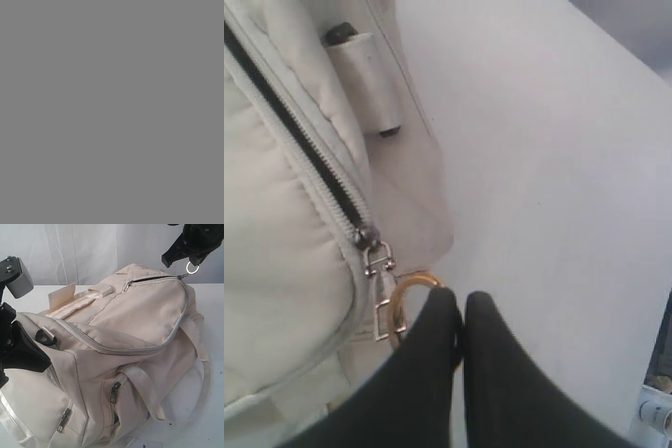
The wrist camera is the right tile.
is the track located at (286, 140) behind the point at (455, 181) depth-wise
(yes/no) No
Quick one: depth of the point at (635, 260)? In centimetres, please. 46.5cm.
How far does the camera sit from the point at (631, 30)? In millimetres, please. 519mm or so.
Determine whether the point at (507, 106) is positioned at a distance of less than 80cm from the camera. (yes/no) Yes
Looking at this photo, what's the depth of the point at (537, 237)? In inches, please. Roughly 16.6in.
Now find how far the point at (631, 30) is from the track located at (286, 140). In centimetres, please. approx 46.6cm
